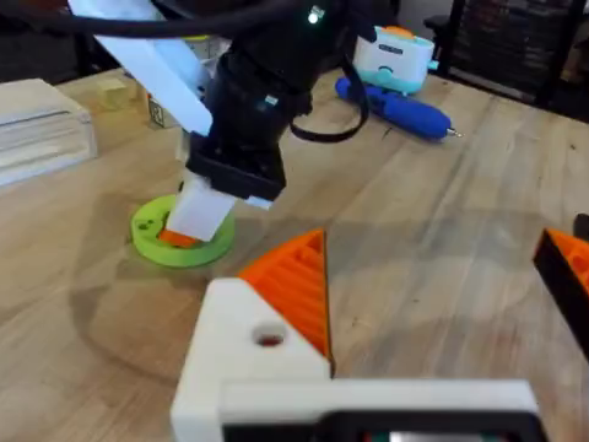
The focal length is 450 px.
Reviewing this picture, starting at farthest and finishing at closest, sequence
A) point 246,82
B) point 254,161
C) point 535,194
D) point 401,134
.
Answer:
point 401,134 > point 535,194 > point 254,161 > point 246,82

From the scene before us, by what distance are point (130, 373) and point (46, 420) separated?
52 mm

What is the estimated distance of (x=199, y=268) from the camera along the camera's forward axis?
0.396 m

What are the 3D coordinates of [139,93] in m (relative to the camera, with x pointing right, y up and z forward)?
(-0.221, 0.182, 0.662)

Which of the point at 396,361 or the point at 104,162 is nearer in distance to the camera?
the point at 396,361

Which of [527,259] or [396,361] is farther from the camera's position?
[527,259]

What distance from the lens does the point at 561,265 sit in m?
0.156

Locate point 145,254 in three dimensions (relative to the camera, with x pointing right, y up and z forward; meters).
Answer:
(-0.127, -0.029, 0.393)

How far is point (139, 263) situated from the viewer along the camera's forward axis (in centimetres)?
39.3

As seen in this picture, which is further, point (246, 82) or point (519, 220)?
point (519, 220)

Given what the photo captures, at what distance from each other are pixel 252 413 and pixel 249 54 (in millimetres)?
211

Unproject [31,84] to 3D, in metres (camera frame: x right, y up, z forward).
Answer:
(-0.292, 0.153, 0.525)

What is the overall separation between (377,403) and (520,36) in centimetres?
179.7

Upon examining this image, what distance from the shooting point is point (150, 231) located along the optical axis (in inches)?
15.65

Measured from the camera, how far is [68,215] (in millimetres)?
433

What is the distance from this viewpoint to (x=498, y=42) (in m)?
1.596

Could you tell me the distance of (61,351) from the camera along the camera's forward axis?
1.043 feet

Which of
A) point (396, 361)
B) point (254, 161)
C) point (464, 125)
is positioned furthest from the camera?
point (464, 125)

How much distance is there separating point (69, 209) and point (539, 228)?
0.506m

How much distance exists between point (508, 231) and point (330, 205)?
20.7 cm

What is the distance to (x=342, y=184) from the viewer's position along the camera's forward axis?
533mm

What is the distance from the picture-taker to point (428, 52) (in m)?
0.743

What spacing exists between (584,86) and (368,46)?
5.845 ft
